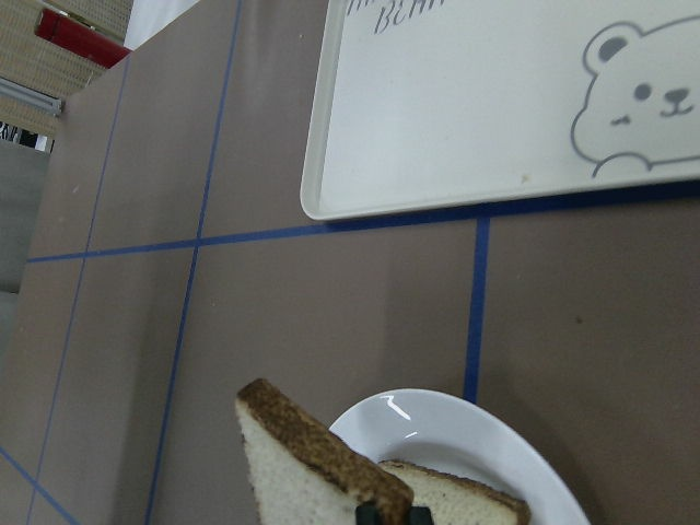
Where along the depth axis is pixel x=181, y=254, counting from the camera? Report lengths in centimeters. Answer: 64.9 cm
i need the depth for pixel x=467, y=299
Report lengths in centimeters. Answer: 34.3 cm
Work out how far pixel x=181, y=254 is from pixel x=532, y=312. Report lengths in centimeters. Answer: 47.5 cm
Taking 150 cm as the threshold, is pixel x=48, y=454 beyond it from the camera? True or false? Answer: false
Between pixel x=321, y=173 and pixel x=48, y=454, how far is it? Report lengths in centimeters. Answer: 67.2 cm
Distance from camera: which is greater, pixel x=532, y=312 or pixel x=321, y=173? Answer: pixel x=321, y=173
